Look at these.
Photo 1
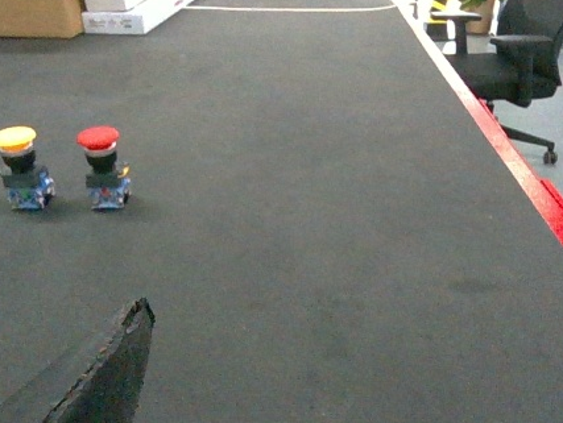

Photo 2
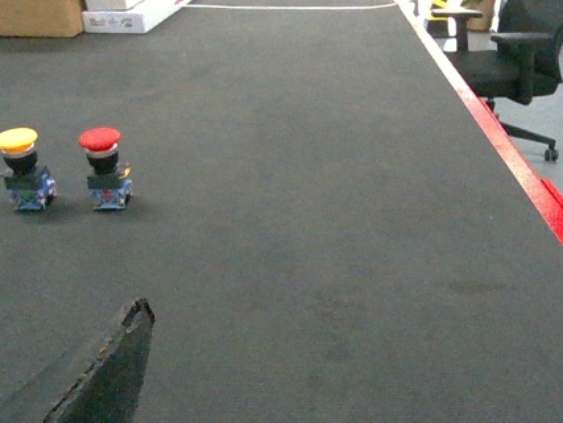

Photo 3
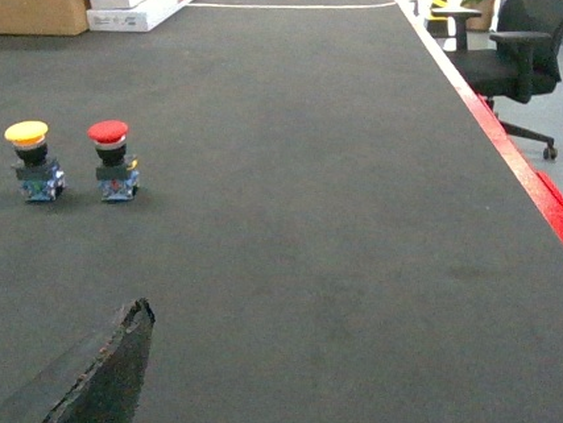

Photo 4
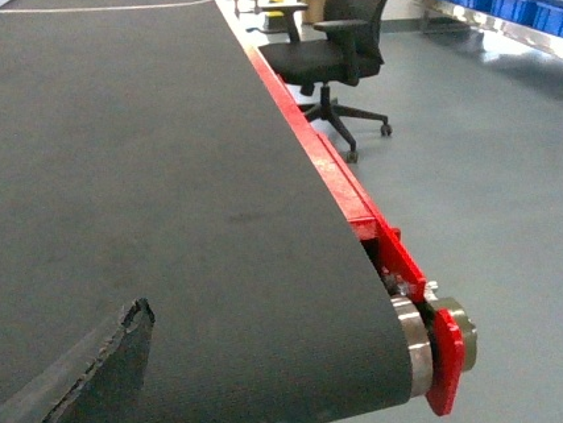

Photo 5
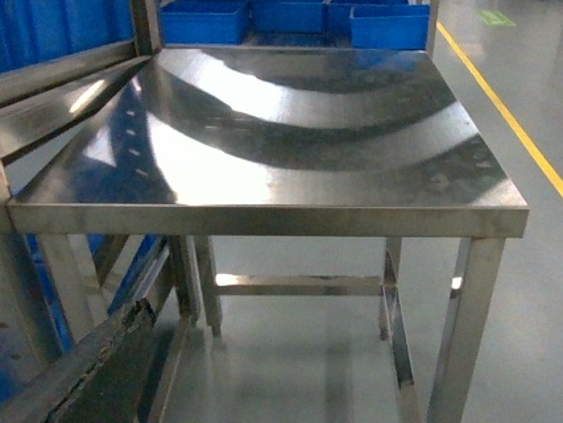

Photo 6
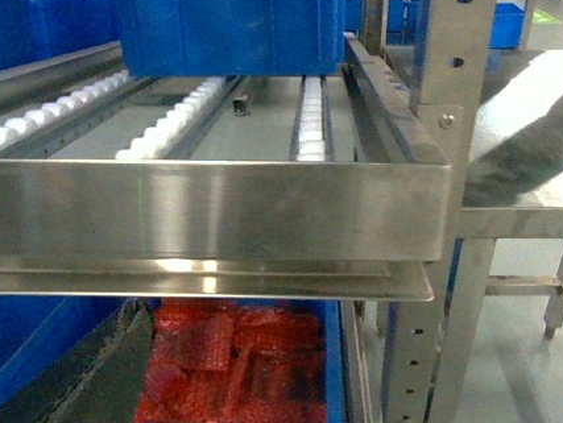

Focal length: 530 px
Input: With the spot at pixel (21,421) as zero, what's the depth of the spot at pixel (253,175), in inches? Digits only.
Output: 10.0
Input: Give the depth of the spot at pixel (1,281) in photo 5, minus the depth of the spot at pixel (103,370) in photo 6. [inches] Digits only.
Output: 19.2
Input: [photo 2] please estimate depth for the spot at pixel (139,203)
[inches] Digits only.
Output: 22.0
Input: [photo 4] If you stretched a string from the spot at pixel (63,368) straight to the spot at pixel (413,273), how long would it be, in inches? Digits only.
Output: 16.3
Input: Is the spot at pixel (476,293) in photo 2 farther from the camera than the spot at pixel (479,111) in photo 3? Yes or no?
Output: No
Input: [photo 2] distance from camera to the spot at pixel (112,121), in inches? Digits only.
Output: 29.9
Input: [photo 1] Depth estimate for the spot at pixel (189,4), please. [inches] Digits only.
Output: 58.3
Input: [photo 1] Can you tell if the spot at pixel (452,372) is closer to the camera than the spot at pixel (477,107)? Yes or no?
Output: Yes
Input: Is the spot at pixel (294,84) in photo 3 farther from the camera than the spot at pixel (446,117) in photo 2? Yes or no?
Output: Yes
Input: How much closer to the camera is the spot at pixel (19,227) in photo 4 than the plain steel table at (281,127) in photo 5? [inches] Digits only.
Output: 7.8
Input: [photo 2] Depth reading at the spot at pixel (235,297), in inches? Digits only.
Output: 17.0
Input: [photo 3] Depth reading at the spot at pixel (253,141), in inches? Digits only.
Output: 27.6
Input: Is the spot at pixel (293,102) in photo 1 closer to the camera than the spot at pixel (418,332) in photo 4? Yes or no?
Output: No
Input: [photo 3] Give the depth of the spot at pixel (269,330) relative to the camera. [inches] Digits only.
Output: 15.8
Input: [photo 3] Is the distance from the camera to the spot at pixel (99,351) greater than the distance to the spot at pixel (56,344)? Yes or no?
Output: No
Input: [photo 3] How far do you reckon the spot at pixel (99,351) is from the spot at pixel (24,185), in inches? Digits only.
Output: 21.0
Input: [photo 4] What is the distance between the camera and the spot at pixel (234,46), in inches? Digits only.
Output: 43.5
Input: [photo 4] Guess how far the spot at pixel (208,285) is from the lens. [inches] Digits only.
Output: 17.8
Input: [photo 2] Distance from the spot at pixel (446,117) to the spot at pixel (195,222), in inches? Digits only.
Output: 16.9
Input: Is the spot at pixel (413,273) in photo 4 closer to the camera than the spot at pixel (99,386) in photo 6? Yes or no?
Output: No
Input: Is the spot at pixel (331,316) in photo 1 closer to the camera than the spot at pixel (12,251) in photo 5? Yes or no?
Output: Yes
